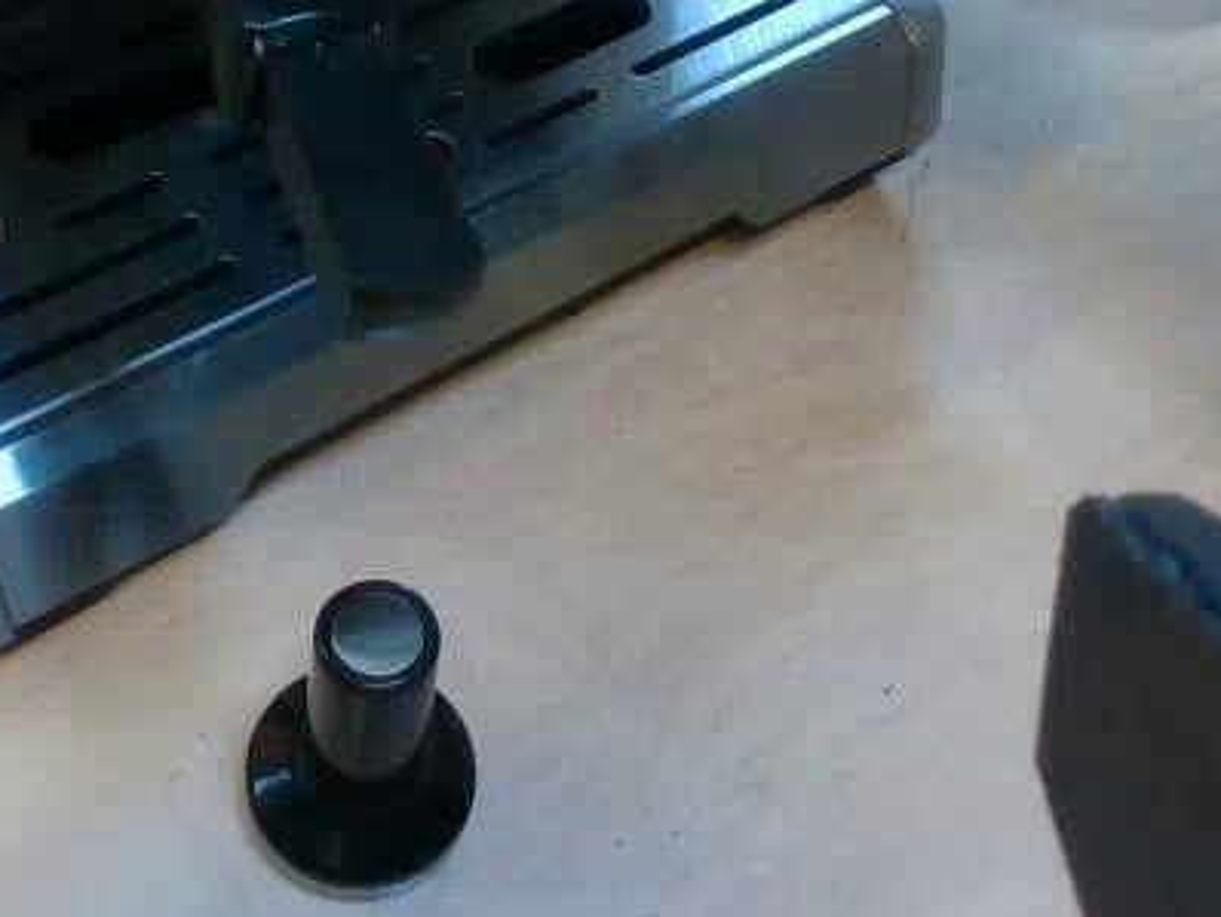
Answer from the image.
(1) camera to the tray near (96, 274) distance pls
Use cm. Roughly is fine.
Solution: About 42 centimetres.
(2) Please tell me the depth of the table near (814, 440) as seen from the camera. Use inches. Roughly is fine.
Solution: About 19 inches.
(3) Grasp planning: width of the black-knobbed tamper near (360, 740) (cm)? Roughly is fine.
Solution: About 5 centimetres.
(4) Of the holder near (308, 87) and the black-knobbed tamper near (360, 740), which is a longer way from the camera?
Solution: The black-knobbed tamper.
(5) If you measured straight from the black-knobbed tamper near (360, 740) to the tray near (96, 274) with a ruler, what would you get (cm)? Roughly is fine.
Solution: About 12 centimetres.
